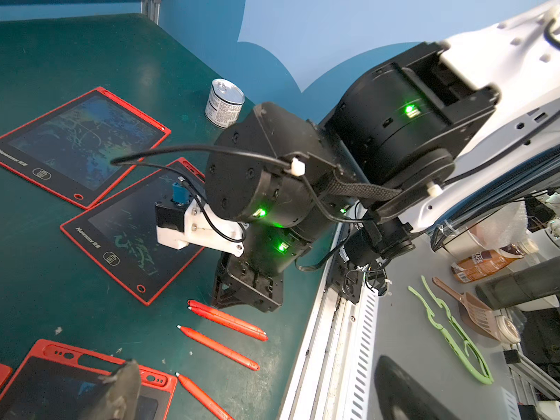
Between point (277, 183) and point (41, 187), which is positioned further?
point (41, 187)

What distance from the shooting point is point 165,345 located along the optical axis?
252 millimetres

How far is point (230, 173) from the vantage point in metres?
0.144

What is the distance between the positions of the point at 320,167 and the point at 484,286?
794mm

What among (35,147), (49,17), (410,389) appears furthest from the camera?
(49,17)

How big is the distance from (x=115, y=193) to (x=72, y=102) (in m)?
0.180

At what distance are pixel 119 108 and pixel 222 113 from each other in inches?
7.48

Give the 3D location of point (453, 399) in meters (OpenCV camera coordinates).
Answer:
(0.315, 0.324, 0.437)

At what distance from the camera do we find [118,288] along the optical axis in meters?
0.258

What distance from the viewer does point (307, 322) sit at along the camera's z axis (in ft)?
1.199

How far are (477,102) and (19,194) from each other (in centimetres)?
44.9

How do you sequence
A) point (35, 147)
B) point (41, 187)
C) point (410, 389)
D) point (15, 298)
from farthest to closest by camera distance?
point (35, 147) → point (41, 187) → point (15, 298) → point (410, 389)

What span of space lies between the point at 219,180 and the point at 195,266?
213mm

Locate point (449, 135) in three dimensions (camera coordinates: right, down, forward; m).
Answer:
(0.102, -0.041, 0.157)

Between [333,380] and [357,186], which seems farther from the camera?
[333,380]

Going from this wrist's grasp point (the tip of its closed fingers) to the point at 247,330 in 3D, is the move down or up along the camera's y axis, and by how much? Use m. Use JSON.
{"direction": "down", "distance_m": 0.095}

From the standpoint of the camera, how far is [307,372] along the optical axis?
1.056 ft

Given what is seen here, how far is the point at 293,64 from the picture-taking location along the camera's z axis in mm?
615

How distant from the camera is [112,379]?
6.6cm

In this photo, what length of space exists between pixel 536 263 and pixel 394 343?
50.4 centimetres

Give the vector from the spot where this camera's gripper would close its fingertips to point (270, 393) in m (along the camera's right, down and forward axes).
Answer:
(-0.004, 0.160, 0.192)

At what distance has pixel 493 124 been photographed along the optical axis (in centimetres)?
17.4

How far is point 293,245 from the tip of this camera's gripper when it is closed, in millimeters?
128

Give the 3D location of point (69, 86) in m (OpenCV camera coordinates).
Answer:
(-0.357, -0.194, 0.380)

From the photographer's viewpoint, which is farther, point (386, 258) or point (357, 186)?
point (386, 258)

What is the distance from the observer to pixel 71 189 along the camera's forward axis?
291 millimetres

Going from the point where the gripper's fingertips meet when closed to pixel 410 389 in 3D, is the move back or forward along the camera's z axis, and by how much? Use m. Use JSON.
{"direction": "back", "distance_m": 0.021}
